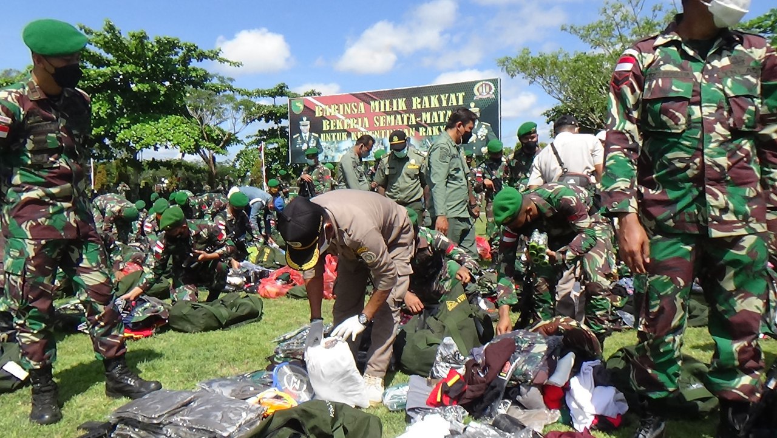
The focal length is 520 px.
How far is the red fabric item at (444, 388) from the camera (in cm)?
309.6
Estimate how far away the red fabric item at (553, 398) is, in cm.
296.1
